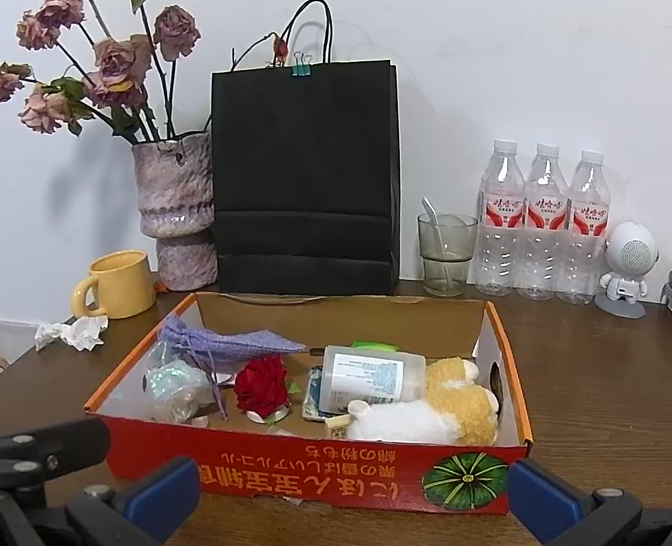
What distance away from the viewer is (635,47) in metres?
0.537

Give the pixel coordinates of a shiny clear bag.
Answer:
(173, 384)

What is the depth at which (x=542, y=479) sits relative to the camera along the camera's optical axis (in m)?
0.103

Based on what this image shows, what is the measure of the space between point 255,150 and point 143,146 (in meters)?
0.175

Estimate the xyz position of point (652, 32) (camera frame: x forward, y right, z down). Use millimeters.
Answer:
(519, 449, -379)

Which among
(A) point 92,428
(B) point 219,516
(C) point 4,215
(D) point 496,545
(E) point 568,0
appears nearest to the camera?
(A) point 92,428

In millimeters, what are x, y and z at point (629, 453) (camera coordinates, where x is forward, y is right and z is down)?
(343, 264, 152)

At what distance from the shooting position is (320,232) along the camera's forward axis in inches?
25.09

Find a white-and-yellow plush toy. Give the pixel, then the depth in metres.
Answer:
[437, 410], 0.338 metres

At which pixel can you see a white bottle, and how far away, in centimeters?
[370, 378], 36.6 centimeters

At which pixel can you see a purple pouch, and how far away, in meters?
(227, 344), 0.421 meters

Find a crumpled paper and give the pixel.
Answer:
(74, 332)

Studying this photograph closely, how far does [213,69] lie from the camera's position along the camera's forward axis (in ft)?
2.316

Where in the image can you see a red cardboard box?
[291,474]

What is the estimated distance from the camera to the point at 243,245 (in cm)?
67.1

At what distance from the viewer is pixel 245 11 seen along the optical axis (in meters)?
0.661

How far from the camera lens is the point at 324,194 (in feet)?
2.037

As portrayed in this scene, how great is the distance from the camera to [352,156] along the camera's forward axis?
1.948 feet

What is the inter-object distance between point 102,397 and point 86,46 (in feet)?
2.381

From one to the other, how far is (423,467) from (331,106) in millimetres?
457

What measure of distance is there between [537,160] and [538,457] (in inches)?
16.95

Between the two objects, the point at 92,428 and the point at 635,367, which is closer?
the point at 92,428
